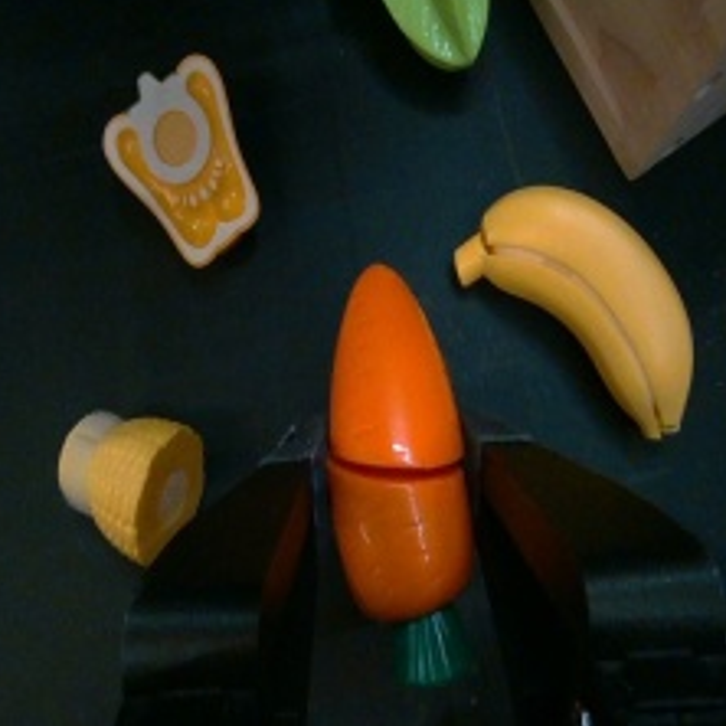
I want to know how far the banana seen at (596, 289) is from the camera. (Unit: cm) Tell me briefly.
17.1 centimeters.
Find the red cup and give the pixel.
I can't see the red cup here.
